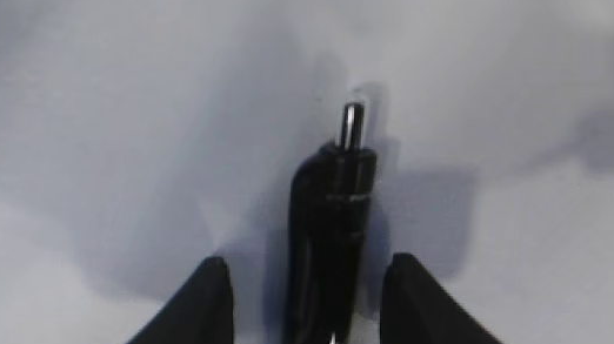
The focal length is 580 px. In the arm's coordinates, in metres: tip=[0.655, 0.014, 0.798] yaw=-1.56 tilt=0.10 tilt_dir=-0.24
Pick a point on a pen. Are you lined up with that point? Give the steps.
Pen: pixel (328, 233)
Going straight down, the gripper lands at: (303, 272)
Gap right in the image: about 0.004 m
Gap up in the image: about 0.013 m
Image right, in the arm's axes = (cos(yaw), sin(yaw)) = (cos(-1.56), sin(-1.56)) = (0.011, -1.000)
Image up, in the arm's axes = (-sin(yaw), cos(yaw)) = (1.000, 0.011)
Move = gap right * image right + gap up * image up = 0.004 * (0.011, -1.000) + 0.013 * (1.000, 0.011) = (0.013, -0.004) m
Target = tip + move = (0.655, 0.014) + (0.013, -0.004) = (0.668, 0.010) m
Length of the move = sqrt(0.013^2 + (-0.004)^2) = 0.014 m
Lined up (within 0.02 m)? 0.014 < 0.02, so yes
